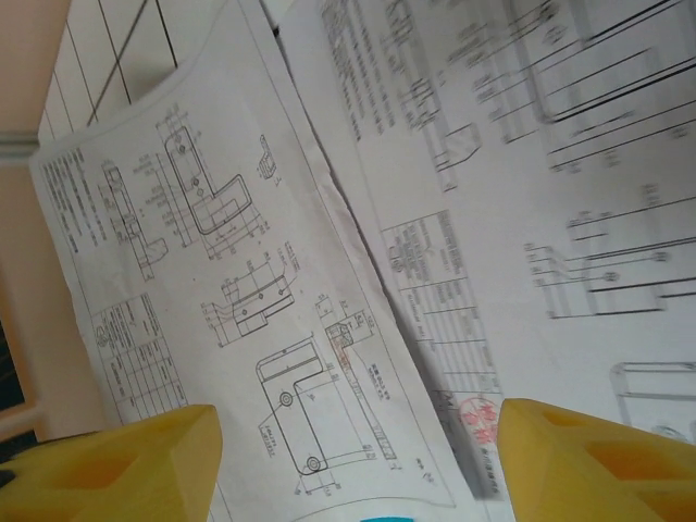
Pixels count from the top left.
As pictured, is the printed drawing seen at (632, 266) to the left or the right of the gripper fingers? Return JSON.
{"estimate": "right"}

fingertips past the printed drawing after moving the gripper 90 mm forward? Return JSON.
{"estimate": true}

